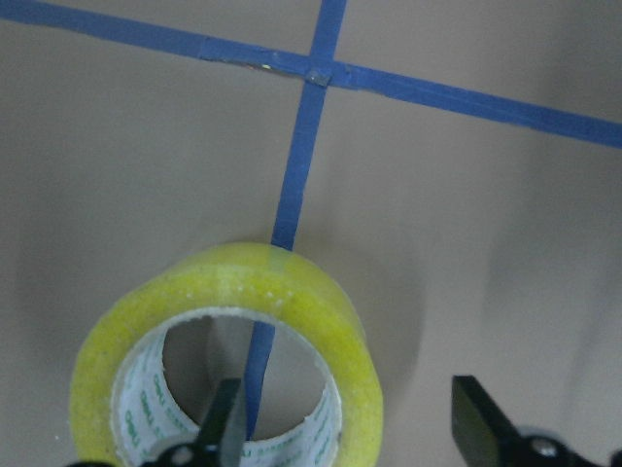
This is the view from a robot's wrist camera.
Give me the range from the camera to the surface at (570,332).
20.5 cm

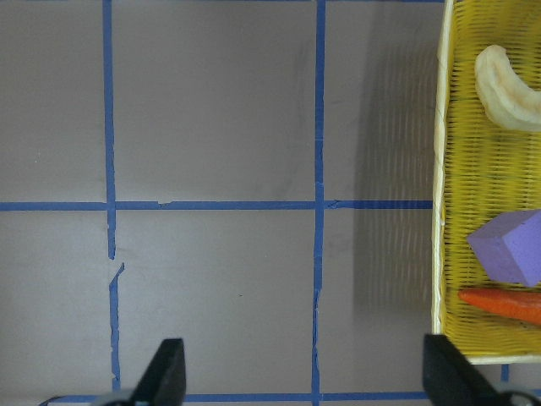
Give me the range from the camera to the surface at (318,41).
44.6 cm

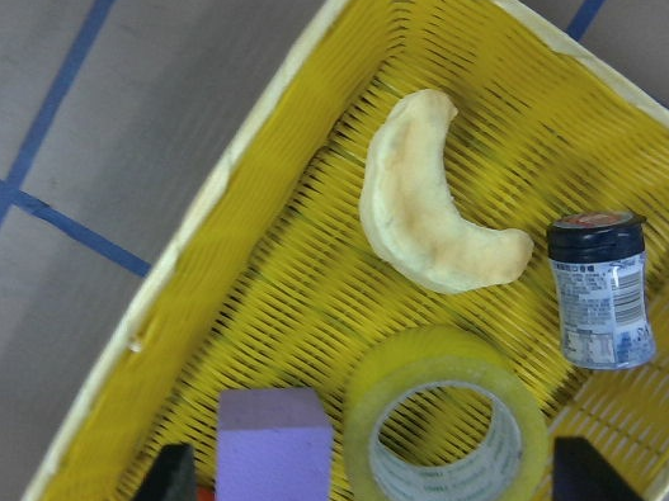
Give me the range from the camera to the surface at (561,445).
14.2 cm

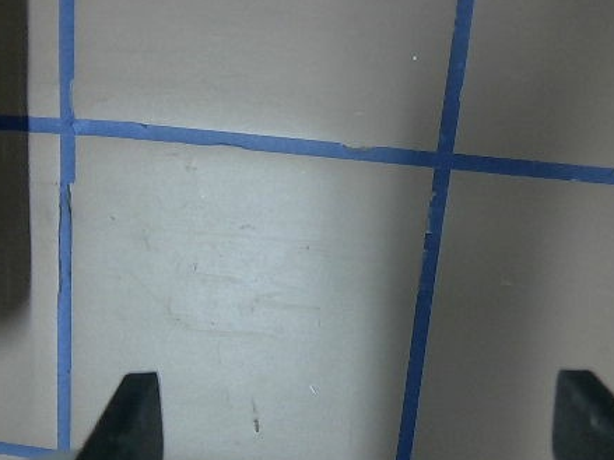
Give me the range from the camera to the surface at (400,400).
43.7 cm

